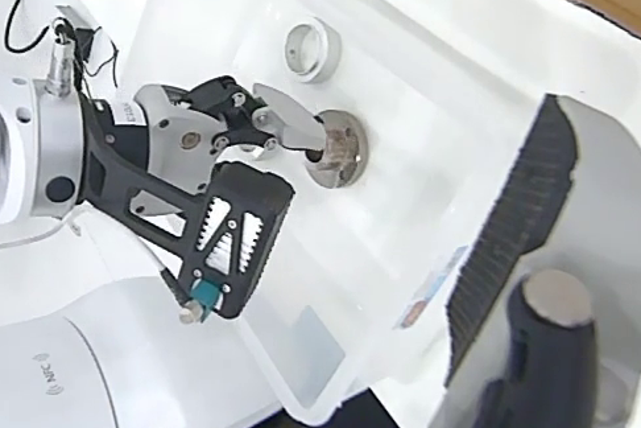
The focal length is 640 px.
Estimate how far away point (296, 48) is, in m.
0.477
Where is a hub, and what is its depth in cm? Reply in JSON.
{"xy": [344, 147], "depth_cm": 43.1}
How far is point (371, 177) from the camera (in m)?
0.431
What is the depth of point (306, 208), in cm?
48.3
